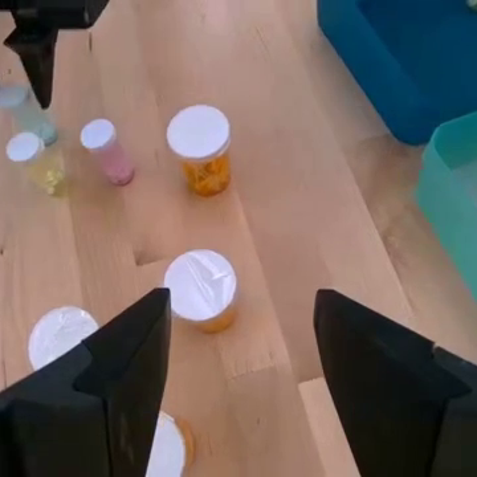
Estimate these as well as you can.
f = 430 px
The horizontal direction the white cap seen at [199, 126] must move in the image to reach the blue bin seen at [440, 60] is right.
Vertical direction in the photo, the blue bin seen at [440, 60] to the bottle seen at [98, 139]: down.
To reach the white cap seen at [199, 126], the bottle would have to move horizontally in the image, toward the right.
